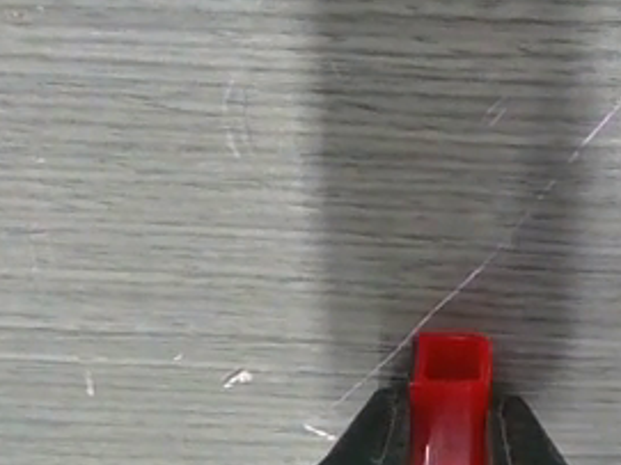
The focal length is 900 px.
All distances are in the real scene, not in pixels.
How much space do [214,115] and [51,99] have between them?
0.023 m

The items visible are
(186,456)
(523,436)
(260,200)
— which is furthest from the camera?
(186,456)

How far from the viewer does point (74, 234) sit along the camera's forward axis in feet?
0.473

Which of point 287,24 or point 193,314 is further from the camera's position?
point 193,314

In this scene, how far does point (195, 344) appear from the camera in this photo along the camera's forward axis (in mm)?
151

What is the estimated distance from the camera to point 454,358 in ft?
0.458

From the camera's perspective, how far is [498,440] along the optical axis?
115 mm

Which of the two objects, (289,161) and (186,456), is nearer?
(289,161)

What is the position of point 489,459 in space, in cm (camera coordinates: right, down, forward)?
(2.4, 3.1, 11.8)

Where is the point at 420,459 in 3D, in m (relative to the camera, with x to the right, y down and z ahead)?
(0.016, 0.034, 0.132)

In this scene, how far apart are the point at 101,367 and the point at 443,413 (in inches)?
2.33

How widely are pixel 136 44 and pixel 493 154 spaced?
1.99 inches

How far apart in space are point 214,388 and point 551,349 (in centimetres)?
5.7

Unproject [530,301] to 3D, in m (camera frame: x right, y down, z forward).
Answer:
(0.034, 0.011, 0.136)

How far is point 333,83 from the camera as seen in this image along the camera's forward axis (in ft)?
0.411

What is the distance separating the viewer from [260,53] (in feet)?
0.410

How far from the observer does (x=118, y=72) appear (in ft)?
0.426

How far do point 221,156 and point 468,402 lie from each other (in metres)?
0.051

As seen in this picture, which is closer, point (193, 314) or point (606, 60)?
point (606, 60)

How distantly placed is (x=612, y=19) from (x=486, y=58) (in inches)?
0.67

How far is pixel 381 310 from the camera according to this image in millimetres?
141

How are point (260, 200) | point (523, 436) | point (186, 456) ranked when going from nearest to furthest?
point (523, 436)
point (260, 200)
point (186, 456)

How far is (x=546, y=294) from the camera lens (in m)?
0.135
